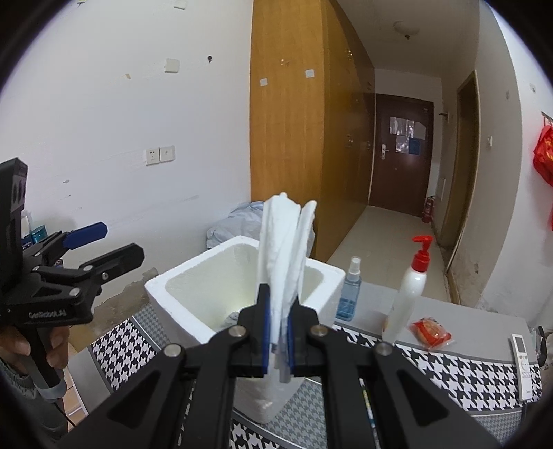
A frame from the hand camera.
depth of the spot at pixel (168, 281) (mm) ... 225
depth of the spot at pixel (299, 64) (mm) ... 1066
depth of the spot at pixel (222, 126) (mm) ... 1251
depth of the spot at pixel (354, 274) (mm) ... 340
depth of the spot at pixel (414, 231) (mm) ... 2559
